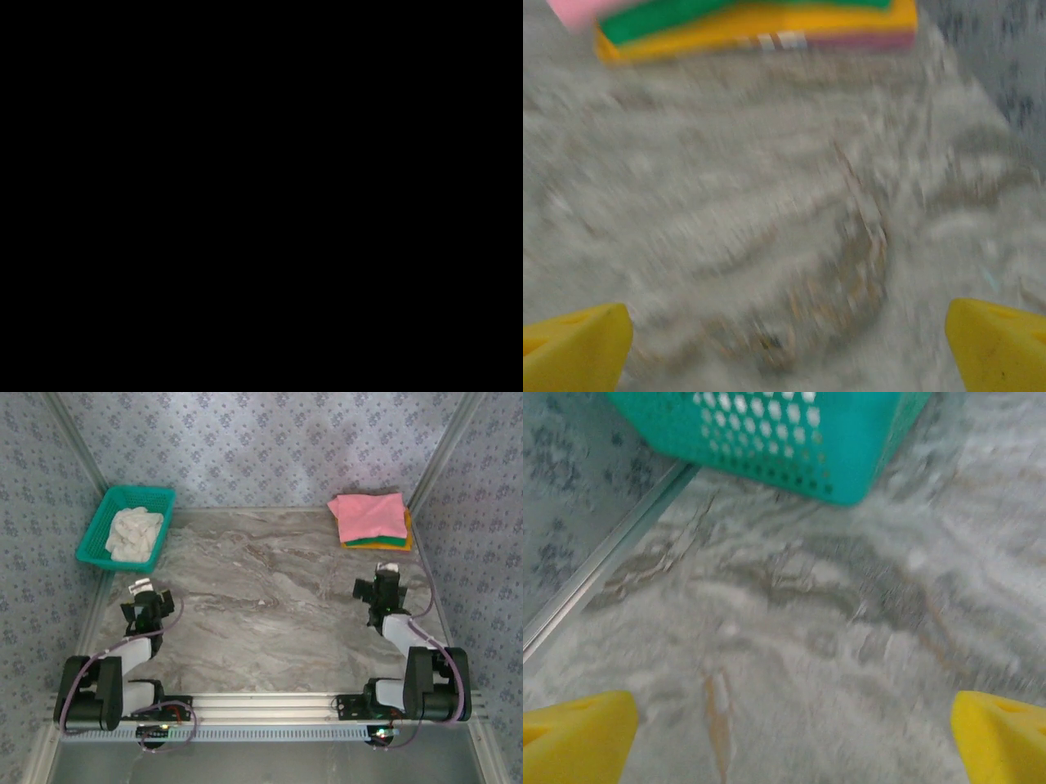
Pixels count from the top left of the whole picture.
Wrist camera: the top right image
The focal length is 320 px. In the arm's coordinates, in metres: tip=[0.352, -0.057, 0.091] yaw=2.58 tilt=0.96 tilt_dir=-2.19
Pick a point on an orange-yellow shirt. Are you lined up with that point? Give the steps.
Orange-yellow shirt: pixel (833, 20)
Going straight down, the gripper lands at: (778, 340)
Gap right in the image ≈ 0.041 m
Gap up in the image ≈ 0.213 m
Image right, in the arm's axes = (cos(yaw), sin(yaw)) = (cos(2.58), sin(2.58)) = (-0.846, 0.533)
Image up, in the arm's axes = (-sin(yaw), cos(yaw)) = (-0.533, -0.846)
Move = gap right × image right + gap up × image up = 0.041 × (-0.846, 0.533) + 0.213 × (-0.533, -0.846) = (-0.148, -0.158) m
Goal = tip + move = (0.352, -0.057) + (-0.148, -0.158) = (0.204, -0.215) m
Length of the move = √((-0.148)² + (-0.158)²) = 0.216 m
Lined up (within 0.02 m)? 0.216 ≥ 0.02, so no
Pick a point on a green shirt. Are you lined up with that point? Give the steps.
Green shirt: pixel (654, 25)
Going straight down, the gripper lands at: (778, 340)
Gap right in the image ≈ -0.083 m
Gap up in the image ≈ 0.191 m
Image right, in the arm's axes = (cos(yaw), sin(yaw)) = (cos(2.58), sin(2.58)) = (-0.846, 0.533)
Image up, in the arm's axes = (-sin(yaw), cos(yaw)) = (-0.533, -0.846)
Move = gap right × image right + gap up × image up = -0.083 × (-0.846, 0.533) + 0.191 × (-0.533, -0.846) = (-0.032, -0.206) m
Goal = tip + move = (0.352, -0.057) + (-0.032, -0.206) = (0.320, -0.263) m
Length of the move = √((-0.032)² + (-0.206)²) = 0.208 m
Lined up (within 0.02 m)? 0.208 ≥ 0.02, so no
